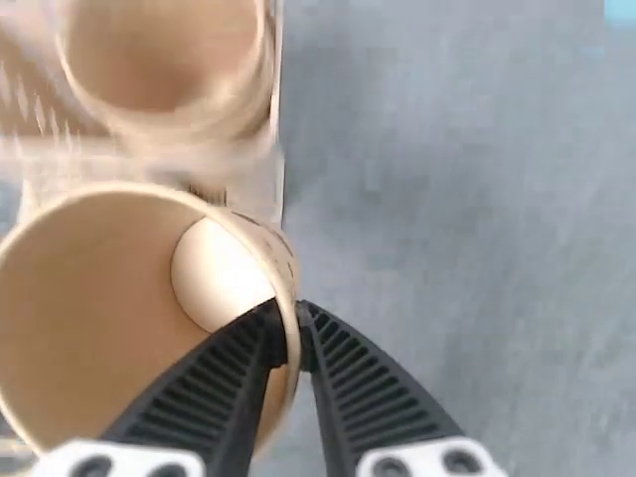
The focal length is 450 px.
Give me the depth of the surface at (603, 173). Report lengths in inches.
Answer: The depth is 14.2 in.
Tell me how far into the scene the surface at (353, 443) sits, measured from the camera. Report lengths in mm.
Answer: 81 mm from the camera.
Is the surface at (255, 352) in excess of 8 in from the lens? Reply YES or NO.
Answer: NO.
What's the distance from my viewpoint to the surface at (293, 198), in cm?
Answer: 34.0 cm, roughly.
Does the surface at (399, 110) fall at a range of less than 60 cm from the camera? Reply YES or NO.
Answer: YES.
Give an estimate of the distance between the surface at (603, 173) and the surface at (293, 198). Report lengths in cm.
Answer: About 24.9 cm apart.
